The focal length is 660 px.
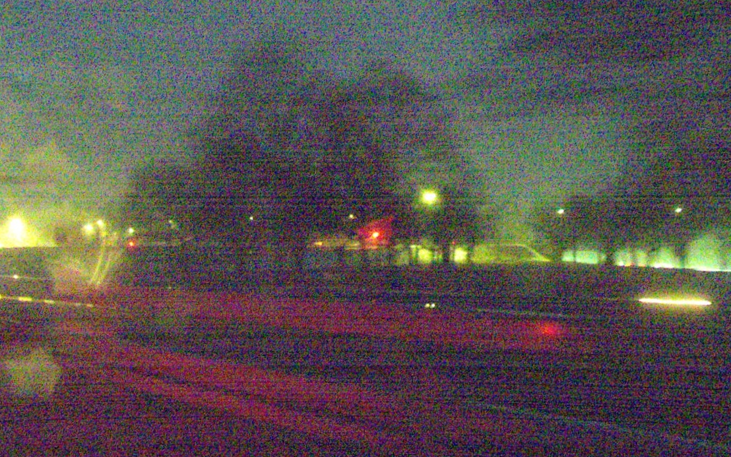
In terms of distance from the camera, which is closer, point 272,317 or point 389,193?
point 272,317

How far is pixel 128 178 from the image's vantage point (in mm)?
64430

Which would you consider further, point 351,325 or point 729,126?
point 351,325

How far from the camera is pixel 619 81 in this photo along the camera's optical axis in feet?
28.6

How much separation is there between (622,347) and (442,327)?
3989 mm

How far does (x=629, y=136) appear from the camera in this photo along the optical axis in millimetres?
9685

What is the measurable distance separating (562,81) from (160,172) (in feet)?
155

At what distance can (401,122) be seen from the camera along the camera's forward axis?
39487mm

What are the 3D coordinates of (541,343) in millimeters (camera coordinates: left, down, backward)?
(-3069, 1975, -11895)

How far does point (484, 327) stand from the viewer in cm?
1392

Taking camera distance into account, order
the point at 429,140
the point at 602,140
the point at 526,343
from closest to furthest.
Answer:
the point at 602,140 → the point at 526,343 → the point at 429,140

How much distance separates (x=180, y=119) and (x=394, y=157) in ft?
42.3

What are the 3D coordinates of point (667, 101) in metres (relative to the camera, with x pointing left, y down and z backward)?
(-4.04, -1.66, -9.26)

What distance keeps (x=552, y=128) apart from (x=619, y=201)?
5415cm

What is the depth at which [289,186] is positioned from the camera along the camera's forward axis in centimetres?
3361

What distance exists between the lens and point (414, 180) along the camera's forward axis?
35.6m

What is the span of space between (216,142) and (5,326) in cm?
2297

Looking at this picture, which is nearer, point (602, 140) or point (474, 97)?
point (474, 97)

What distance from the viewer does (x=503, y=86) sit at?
8827 millimetres

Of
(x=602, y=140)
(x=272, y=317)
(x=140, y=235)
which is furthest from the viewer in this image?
(x=140, y=235)

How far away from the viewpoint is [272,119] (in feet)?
132

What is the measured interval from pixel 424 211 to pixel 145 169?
26726 mm

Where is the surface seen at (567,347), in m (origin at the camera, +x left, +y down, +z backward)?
(-3.31, 1.92, -11.22)
